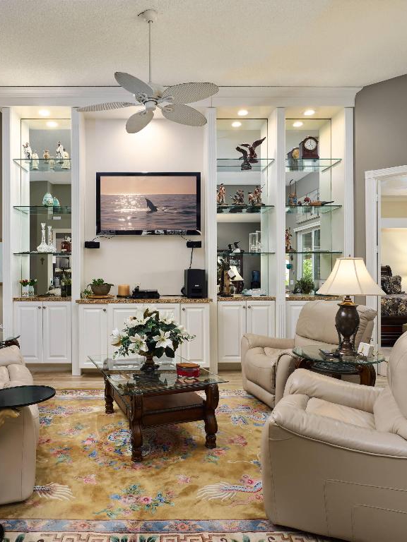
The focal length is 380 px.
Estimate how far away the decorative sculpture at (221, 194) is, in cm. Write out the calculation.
Edges: (221, 184), (221, 206)
True span ≈ 27.6 cm
Span in the image = 206 - 184 = 22 px
Distance from the camera = focal length · true span / span in the image = 380 · 27.6 / 22 = 476.7 cm
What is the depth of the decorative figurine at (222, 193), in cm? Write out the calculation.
Edges: (221, 184), (221, 206)
True span ≈ 27.8 cm
Span in the image = 206 - 184 = 22 px
Distance from the camera = focal length · true span / span in the image = 380 · 27.8 / 22 = 480.2 cm
